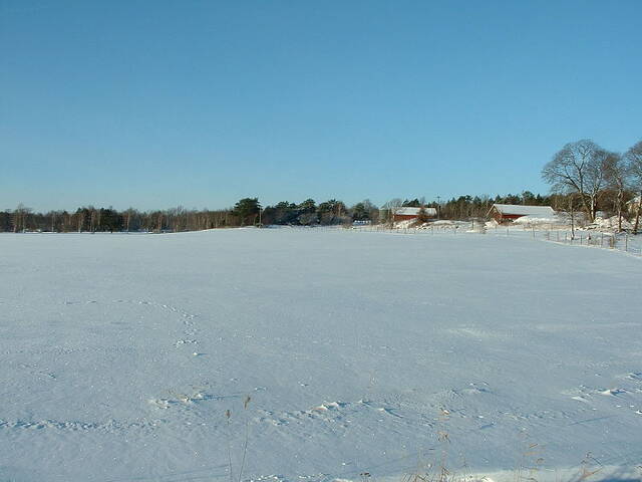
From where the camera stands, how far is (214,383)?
223 inches

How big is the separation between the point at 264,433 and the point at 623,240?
133ft

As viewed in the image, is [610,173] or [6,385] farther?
[610,173]

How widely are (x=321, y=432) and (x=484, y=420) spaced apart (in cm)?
159

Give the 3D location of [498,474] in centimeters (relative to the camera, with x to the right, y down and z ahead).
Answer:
(130, 171, 359)

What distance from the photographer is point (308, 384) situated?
5.70 meters

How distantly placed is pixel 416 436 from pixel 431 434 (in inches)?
5.9

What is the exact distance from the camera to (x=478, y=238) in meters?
39.9

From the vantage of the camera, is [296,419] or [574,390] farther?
[574,390]

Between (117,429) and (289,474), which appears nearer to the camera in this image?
(289,474)

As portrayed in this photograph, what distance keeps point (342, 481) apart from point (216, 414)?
5.58 ft

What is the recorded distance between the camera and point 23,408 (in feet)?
15.5

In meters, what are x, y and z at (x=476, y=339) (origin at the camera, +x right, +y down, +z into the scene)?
(2.56, 1.62, 8.04)

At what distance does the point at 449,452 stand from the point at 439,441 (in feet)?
0.74

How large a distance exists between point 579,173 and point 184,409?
58.4 metres

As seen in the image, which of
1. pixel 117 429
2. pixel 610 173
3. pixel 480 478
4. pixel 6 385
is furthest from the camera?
pixel 610 173

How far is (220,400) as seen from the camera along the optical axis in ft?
16.8

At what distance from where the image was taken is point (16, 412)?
4617mm

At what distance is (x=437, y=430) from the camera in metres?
4.42

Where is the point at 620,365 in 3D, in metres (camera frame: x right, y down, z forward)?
(4.09, 1.69, 6.69)

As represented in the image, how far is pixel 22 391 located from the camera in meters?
5.20

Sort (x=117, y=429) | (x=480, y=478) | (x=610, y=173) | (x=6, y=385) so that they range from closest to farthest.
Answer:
(x=480, y=478)
(x=117, y=429)
(x=6, y=385)
(x=610, y=173)

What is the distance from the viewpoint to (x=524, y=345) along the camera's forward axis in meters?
7.69
